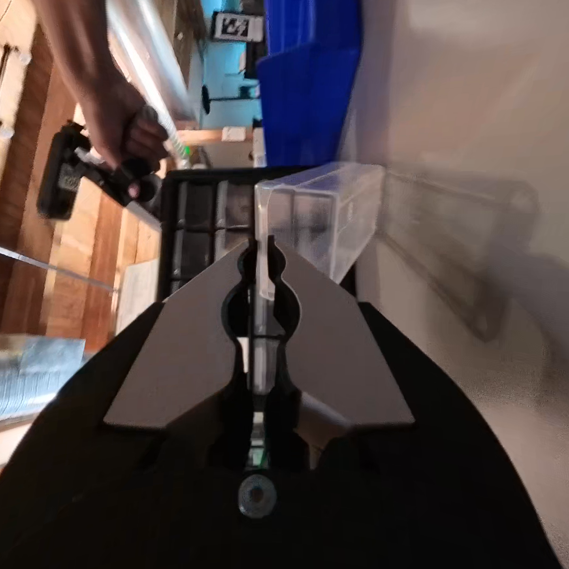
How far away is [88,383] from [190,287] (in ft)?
0.134

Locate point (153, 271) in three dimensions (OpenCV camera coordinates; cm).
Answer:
(-32.5, -3.2, 75.9)

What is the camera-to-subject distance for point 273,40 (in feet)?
1.613

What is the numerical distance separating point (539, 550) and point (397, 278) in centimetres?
17.3

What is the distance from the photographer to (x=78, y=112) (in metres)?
3.444

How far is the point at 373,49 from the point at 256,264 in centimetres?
25.0

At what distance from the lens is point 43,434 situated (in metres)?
0.060

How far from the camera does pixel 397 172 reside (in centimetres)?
21.4

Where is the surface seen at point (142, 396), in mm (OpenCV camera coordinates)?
(-31, 24, 68)

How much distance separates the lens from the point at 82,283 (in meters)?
4.130

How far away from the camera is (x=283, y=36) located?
481 mm

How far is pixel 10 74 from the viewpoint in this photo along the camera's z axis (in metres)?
2.957

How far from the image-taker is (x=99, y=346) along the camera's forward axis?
408.0 centimetres

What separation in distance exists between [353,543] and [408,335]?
164 millimetres

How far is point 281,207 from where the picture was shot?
0.141 metres

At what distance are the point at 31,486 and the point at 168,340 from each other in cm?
3.8

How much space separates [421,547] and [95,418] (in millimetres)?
60

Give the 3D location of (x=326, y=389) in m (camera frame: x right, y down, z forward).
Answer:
(0.009, 0.023, 0.073)
